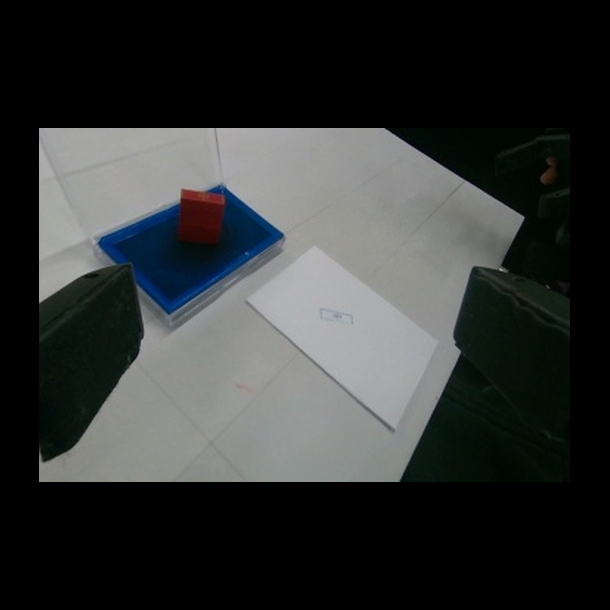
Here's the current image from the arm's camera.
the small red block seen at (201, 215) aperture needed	3.2 cm
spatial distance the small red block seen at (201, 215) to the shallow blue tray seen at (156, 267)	5.2 cm
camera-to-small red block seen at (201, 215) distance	24.3 cm
